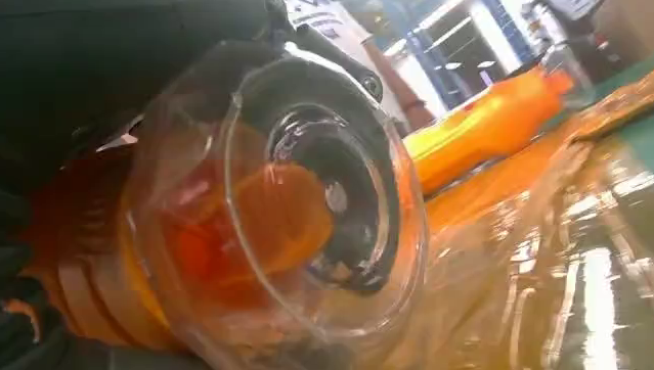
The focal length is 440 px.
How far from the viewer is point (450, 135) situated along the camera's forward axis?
384mm

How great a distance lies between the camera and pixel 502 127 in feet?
1.218

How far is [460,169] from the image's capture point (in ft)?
1.252

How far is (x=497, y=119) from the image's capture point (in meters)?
0.372

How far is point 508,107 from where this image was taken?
0.372 meters

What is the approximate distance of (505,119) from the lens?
37.1cm

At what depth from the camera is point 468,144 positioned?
376mm

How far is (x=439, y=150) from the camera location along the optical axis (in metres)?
0.384
